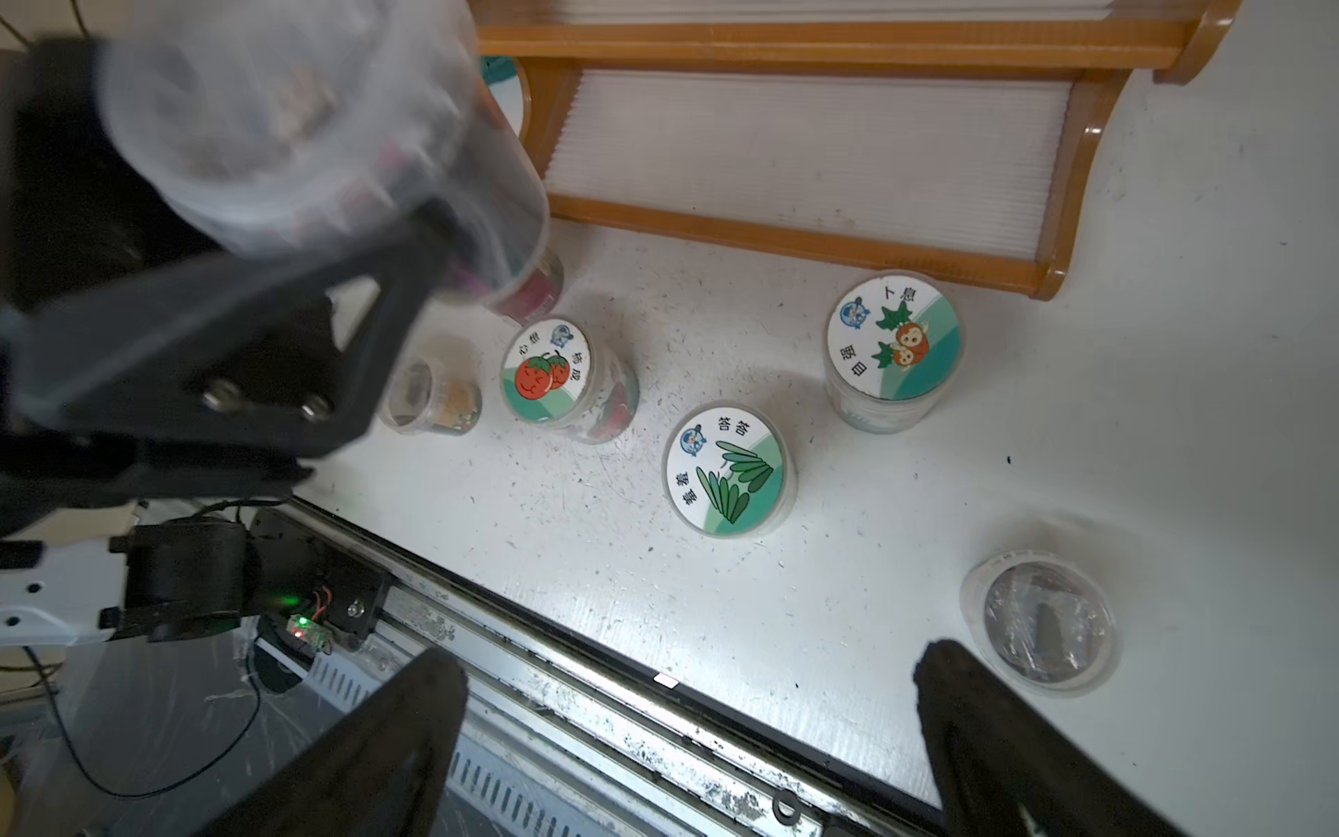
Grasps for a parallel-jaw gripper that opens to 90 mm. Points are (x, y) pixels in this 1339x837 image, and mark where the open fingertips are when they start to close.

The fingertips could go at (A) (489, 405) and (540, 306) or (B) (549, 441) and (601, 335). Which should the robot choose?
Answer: B

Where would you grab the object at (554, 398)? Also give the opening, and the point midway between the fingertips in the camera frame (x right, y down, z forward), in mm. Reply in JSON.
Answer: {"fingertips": [[543, 437], [593, 330]], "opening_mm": 90, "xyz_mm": [-89, -20, 379]}

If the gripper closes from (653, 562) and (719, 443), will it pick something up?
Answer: No

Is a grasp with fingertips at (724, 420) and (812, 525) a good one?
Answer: No

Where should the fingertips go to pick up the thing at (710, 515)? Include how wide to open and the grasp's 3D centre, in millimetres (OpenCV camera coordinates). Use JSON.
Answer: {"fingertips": [[703, 541], [780, 426]], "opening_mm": 90, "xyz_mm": [43, 47, 321]}

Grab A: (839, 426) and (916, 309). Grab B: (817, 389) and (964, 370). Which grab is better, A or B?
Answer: B

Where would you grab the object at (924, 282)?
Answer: [[817, 335], [944, 403]]

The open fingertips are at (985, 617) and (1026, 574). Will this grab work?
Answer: No

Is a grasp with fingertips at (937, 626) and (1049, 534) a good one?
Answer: Yes

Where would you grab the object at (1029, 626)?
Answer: [[1006, 696], [1038, 538]]

